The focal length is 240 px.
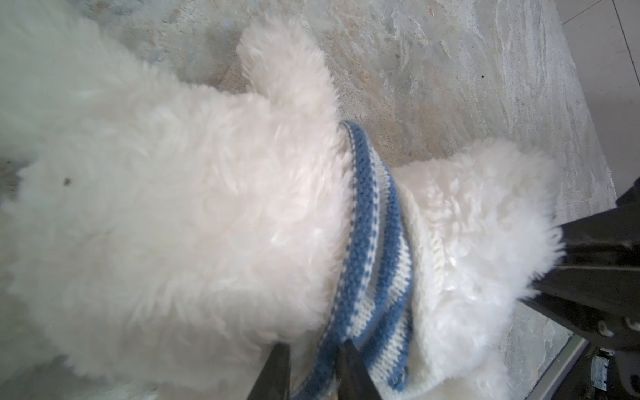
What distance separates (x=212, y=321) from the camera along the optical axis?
0.254 feet

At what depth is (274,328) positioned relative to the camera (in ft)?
0.267

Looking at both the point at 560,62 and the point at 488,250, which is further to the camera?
the point at 560,62

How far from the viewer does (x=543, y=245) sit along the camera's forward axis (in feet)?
0.371

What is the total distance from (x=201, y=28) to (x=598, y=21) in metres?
0.664

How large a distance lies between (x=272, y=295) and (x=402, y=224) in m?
0.056

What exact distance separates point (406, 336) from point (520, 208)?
0.075 meters

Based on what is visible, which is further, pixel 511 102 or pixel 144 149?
pixel 511 102

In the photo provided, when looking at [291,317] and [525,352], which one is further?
[525,352]

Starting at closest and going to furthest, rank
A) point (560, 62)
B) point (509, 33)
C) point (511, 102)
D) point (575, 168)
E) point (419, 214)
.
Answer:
point (419, 214), point (511, 102), point (509, 33), point (575, 168), point (560, 62)

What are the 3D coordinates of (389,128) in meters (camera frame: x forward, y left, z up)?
(0.230, -0.065, 0.062)

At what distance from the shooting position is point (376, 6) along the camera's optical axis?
0.247 m

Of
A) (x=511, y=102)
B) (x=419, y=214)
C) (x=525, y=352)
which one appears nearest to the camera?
(x=419, y=214)

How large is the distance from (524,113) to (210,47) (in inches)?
15.52

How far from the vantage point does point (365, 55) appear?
231mm

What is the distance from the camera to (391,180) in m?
0.102

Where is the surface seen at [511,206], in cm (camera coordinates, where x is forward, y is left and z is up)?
(11.0, -8.6, -0.3)

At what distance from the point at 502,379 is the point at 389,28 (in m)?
0.280

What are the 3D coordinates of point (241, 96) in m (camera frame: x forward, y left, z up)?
(0.090, 0.030, 0.036)

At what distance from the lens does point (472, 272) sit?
100 mm

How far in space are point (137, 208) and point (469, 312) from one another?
127mm

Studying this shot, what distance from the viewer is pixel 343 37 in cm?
22.2

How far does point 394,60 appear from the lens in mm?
247
